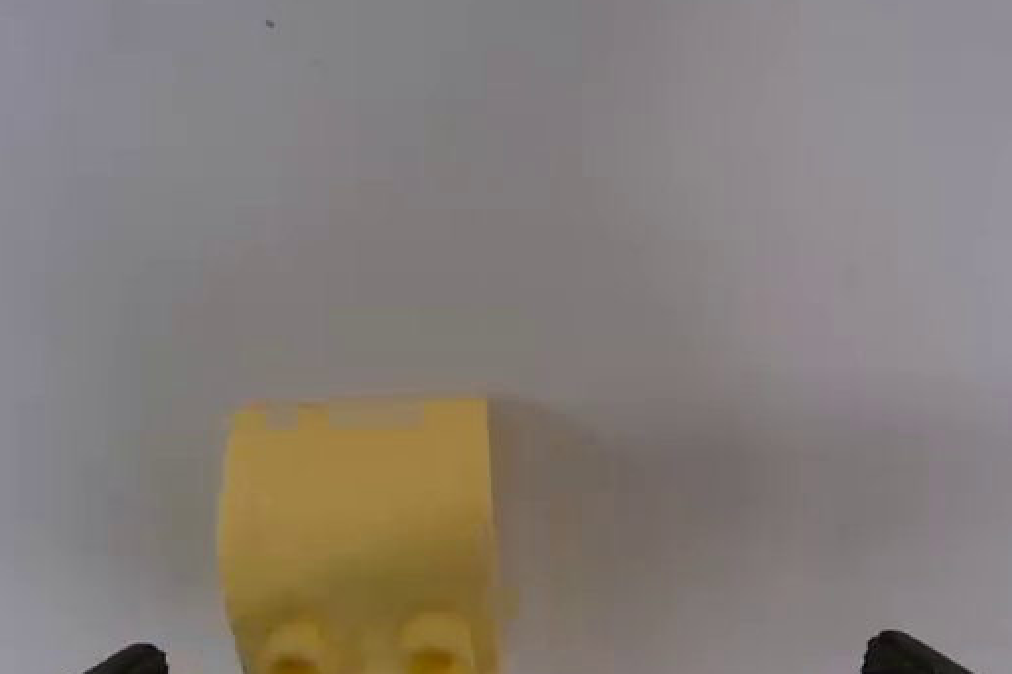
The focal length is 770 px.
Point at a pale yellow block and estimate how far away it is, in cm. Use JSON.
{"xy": [358, 550], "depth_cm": 8.9}
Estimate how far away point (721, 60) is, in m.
0.08
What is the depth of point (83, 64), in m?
0.08
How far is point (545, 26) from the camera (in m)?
0.08
